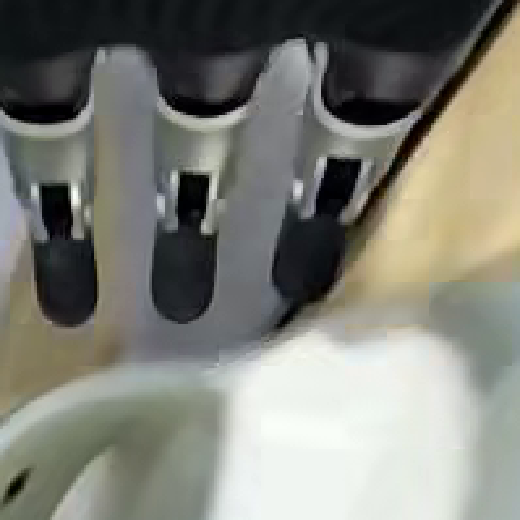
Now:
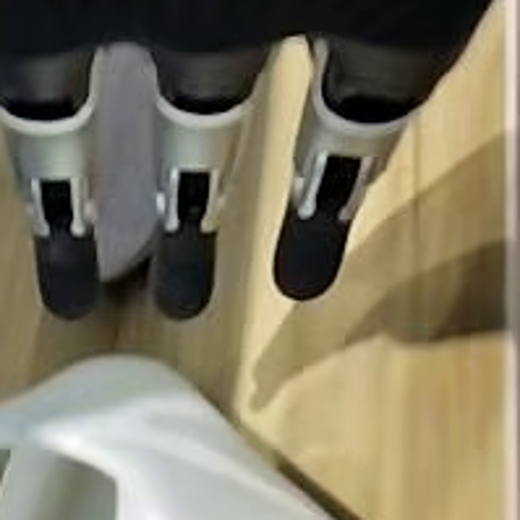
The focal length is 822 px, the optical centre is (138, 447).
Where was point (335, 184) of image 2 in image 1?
on the gripper
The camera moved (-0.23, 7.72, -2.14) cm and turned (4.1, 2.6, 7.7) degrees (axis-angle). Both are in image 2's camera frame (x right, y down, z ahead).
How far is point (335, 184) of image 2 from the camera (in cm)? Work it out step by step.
Same point in image 1: it moves with the camera, so can't triangulate
Depth ≈ 12.1 cm
